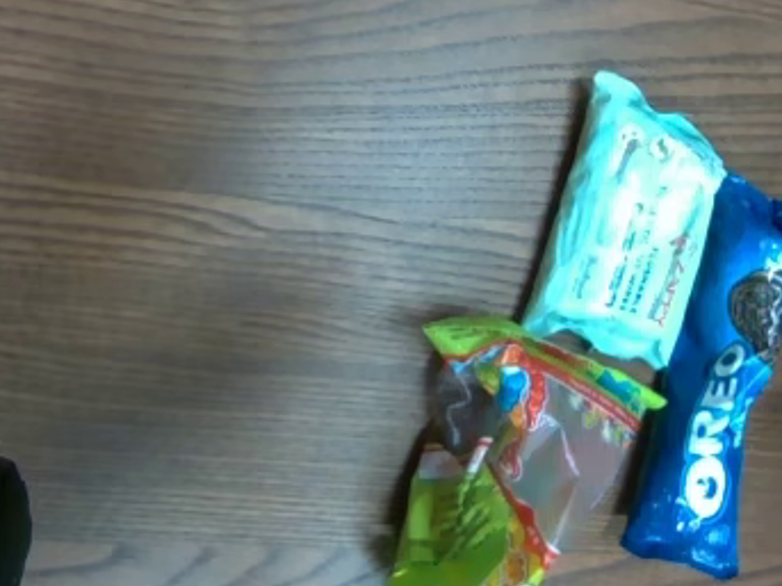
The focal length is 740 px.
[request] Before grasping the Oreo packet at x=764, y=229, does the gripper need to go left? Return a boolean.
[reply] false
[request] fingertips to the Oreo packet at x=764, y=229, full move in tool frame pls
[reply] 16.7 cm right, 7.4 cm down, 24.1 cm forward
